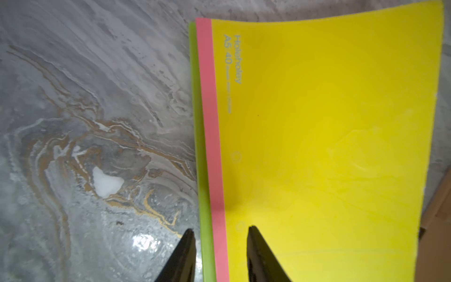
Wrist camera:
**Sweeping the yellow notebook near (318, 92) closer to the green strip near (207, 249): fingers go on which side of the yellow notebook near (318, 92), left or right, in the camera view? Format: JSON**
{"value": "right"}

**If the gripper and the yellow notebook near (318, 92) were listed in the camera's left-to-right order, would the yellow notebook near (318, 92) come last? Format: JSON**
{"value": "yes"}

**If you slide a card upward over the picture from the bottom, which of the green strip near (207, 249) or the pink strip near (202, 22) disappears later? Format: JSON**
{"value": "the pink strip"}

